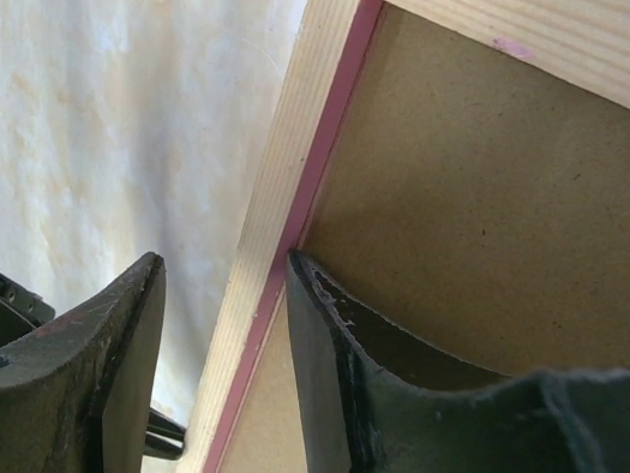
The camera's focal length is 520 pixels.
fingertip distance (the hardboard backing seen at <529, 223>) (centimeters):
8.0
